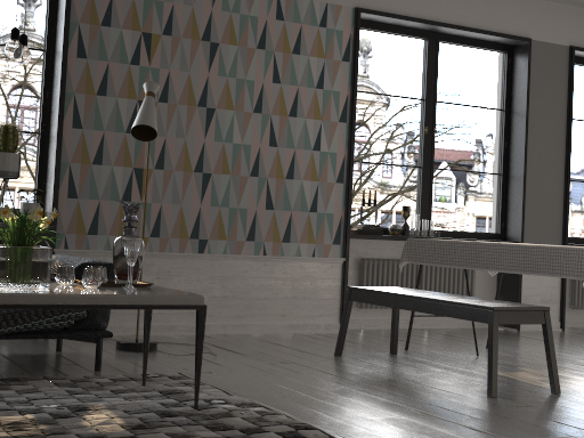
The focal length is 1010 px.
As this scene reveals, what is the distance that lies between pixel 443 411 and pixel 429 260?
2.15 m

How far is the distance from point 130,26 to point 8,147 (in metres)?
1.22

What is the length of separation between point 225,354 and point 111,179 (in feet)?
5.29

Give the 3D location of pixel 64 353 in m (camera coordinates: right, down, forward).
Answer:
(-1.36, 0.80, 6.22)

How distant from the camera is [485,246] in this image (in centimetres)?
621

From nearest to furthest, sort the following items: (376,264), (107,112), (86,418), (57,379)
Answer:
(86,418)
(57,379)
(107,112)
(376,264)

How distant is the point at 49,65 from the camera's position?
7243 mm

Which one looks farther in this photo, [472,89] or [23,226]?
[472,89]

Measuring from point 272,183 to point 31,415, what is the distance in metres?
3.92

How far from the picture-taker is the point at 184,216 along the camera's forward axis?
24.6 feet

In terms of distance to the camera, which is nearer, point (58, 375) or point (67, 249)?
point (58, 375)

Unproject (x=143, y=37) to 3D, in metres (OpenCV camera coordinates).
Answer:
(-1.07, -1.31, 7.33)

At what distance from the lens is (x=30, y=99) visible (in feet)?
123

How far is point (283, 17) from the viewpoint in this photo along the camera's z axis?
7824mm

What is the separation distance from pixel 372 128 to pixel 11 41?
1584 inches

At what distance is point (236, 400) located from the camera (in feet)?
15.2

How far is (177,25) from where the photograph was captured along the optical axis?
7444mm

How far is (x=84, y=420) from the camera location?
13.4 feet

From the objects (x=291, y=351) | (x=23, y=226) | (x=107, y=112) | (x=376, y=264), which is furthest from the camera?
(x=376, y=264)

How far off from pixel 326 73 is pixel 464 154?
1543 inches

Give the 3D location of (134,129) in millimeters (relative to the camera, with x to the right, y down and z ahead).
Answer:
(-972, -556, 6315)

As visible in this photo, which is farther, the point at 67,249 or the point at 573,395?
the point at 67,249

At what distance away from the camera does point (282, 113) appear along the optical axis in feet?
25.7
